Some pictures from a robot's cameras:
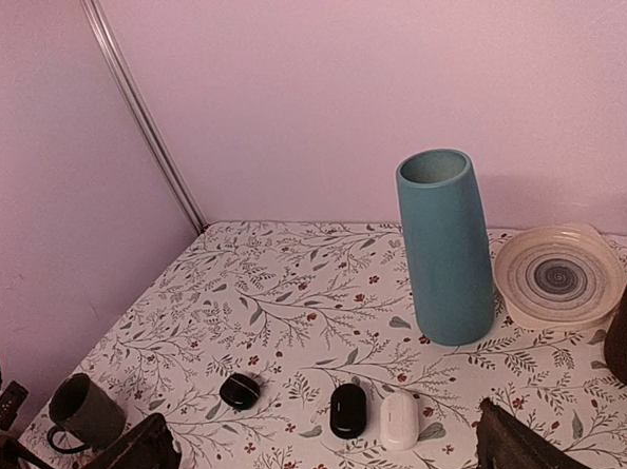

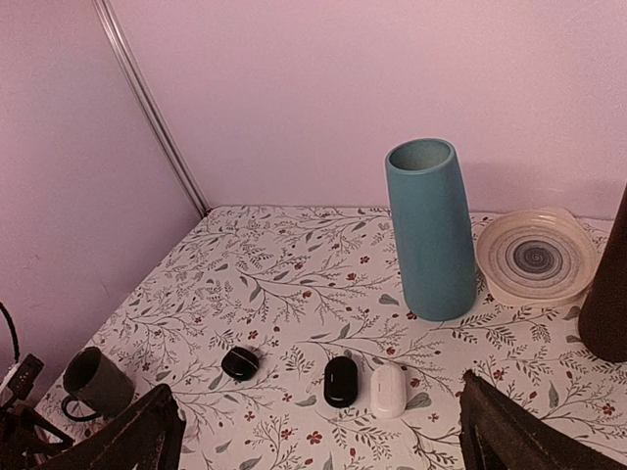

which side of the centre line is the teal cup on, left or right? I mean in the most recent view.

right

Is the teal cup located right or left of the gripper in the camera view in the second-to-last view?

right

